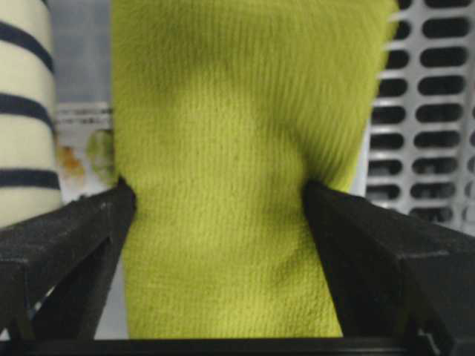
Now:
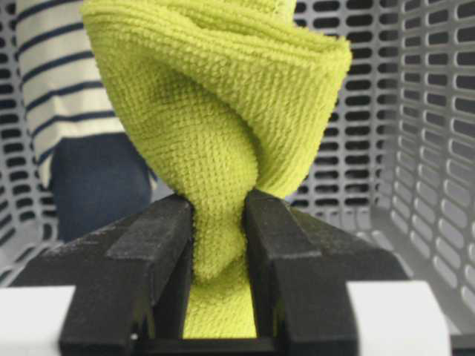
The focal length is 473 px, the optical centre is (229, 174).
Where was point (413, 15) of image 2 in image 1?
out of view
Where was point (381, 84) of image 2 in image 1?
out of view
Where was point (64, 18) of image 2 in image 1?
out of view
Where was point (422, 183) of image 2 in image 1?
out of view
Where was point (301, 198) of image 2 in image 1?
hidden
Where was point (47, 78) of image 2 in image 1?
out of view
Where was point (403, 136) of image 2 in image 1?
out of view
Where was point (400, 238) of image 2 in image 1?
out of view
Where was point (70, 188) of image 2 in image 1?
out of view
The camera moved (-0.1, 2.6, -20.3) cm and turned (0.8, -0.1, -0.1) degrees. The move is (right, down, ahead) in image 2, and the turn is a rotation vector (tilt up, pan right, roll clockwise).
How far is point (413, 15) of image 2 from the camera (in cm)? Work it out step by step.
Match in image 1: out of view, so can't triangulate
Depth by eye ≈ 36.0 cm
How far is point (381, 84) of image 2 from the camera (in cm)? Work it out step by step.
Match in image 1: out of view, so can't triangulate
Depth by eye ≈ 41.3 cm
